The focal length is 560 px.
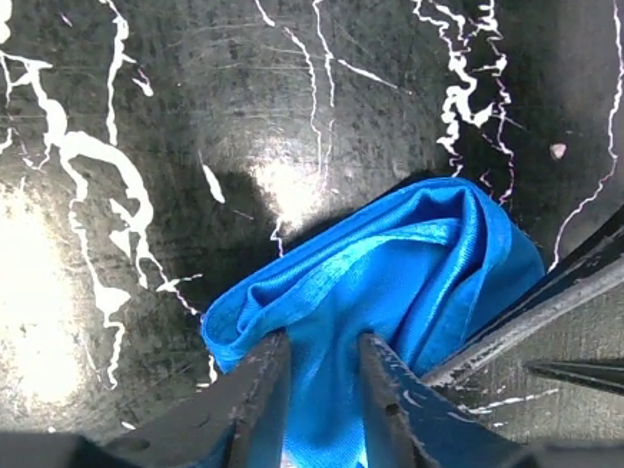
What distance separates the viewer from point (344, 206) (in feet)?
0.504

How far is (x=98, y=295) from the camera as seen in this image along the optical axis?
14.2cm

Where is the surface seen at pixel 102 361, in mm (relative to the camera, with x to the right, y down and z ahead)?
(-55, 33, 145)

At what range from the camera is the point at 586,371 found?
0.368 feet

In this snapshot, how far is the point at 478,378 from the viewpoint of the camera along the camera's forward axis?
0.395 ft

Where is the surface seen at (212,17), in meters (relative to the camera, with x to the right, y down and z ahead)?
(-0.024, -0.051, 0.138)

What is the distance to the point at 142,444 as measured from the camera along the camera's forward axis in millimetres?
73

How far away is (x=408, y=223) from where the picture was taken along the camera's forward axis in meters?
0.147

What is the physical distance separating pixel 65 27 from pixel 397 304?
0.336ft

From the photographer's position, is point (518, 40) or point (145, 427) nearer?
point (145, 427)

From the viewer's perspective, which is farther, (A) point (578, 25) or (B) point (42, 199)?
(A) point (578, 25)

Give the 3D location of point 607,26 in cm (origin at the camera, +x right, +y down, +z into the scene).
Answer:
(8.6, -6.0, 16.3)

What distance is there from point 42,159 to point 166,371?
0.062 meters

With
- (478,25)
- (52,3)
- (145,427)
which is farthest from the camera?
(478,25)

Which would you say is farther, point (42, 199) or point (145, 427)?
point (42, 199)

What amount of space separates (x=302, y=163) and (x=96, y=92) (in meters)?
0.052

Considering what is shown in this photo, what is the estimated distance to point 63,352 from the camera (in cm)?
14.2

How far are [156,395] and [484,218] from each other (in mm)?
99

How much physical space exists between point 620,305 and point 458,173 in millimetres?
65

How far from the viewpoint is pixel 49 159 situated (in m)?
0.134

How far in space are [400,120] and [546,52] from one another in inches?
1.90

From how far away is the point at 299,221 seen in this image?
15.1 centimetres

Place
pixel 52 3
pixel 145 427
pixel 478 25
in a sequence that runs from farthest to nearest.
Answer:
pixel 478 25, pixel 52 3, pixel 145 427
